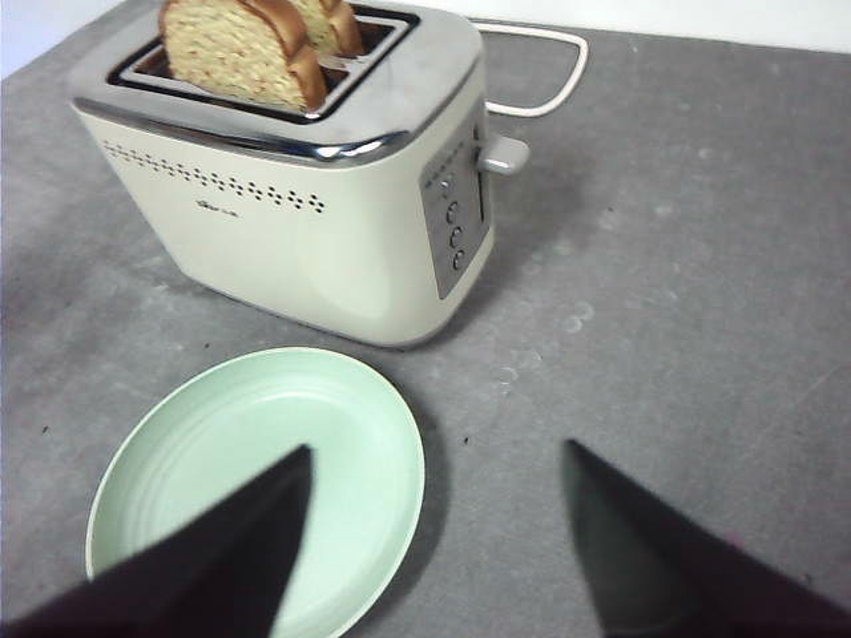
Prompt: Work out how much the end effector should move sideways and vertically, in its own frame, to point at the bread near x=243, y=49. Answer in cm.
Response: Move the gripper 10.5 centimetres left and 8.9 centimetres up.

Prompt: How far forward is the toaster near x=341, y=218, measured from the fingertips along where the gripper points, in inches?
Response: About 8.5 inches.

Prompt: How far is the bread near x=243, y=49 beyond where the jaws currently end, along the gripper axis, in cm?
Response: It's 25.6 centimetres.

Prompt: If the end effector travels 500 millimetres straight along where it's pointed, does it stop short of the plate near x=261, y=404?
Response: no

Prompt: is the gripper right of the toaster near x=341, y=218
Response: yes

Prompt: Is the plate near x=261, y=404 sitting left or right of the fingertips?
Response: Left, as far as I can tell.

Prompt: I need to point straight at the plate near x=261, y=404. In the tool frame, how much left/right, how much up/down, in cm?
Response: You'd move 12.0 centimetres left and 13.3 centimetres down.

